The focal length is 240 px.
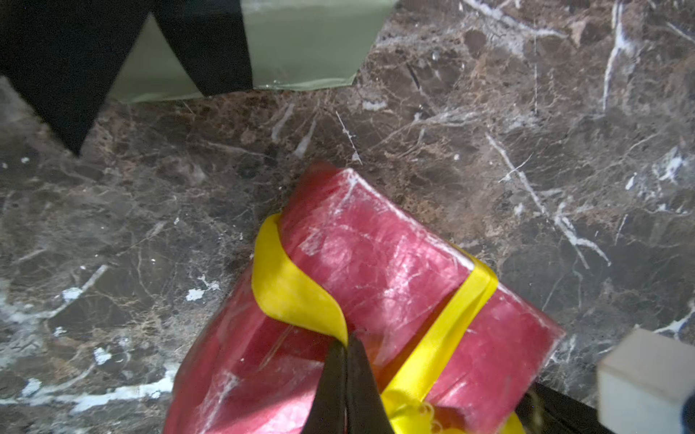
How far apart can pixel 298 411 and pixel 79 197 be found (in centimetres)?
15.5

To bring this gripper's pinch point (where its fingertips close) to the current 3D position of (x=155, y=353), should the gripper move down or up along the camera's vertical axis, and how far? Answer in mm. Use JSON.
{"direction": "down", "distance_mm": 30}

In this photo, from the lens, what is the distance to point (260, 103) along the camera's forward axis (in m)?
0.142

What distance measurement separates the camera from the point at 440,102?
164 mm

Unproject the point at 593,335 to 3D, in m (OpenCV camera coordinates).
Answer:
(0.237, 0.105, 0.230)

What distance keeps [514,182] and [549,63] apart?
0.270 ft

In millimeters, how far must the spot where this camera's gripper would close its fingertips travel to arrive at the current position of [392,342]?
20

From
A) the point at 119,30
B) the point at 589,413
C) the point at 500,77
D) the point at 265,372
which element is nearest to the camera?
the point at 119,30

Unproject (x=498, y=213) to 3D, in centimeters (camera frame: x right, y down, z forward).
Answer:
(11.9, -0.3, 18.7)

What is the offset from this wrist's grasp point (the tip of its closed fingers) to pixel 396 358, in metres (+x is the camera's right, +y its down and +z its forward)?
(0.021, 0.002, 0.002)

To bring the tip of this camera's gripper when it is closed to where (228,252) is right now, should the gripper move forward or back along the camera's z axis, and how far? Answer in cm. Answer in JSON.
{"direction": "forward", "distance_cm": 5.7}

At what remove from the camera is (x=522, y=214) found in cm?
19.1

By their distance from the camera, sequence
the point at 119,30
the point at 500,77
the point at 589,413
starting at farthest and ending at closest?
the point at 500,77 > the point at 589,413 > the point at 119,30

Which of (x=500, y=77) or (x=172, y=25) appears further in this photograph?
(x=500, y=77)

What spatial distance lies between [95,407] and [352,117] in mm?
233

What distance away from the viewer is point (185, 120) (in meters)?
0.136

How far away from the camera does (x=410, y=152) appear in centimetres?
16.5

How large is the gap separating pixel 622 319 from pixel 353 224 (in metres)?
0.316

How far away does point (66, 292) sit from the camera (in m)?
0.138

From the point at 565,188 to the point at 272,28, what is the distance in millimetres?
236

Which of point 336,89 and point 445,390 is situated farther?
point 336,89

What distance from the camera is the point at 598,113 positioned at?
191mm

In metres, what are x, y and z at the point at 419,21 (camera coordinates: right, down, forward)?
(0.047, -0.115, 0.153)

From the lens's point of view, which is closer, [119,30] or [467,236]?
[119,30]

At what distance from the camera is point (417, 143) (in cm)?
16.5

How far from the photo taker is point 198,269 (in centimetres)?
15.0

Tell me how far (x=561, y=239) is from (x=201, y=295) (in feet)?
0.912
